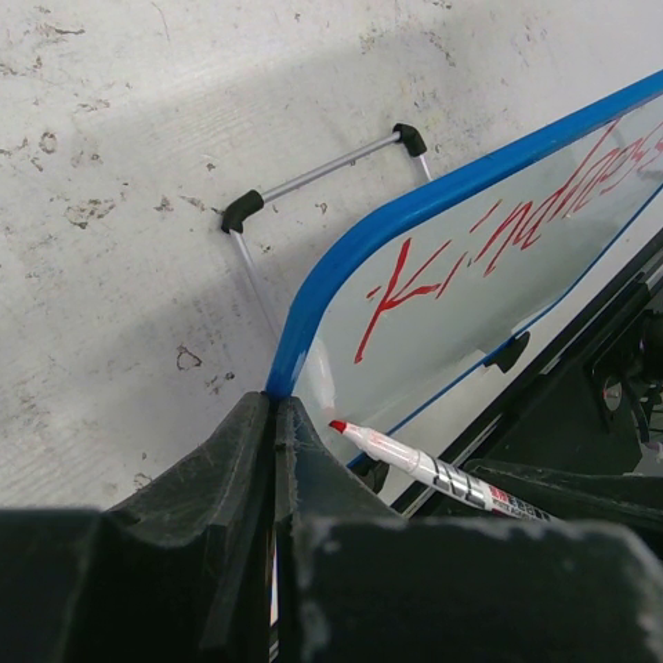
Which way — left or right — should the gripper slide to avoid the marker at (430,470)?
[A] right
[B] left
B
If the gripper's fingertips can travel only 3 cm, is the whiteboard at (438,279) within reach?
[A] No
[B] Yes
A
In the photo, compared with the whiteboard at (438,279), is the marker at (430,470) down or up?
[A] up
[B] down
B
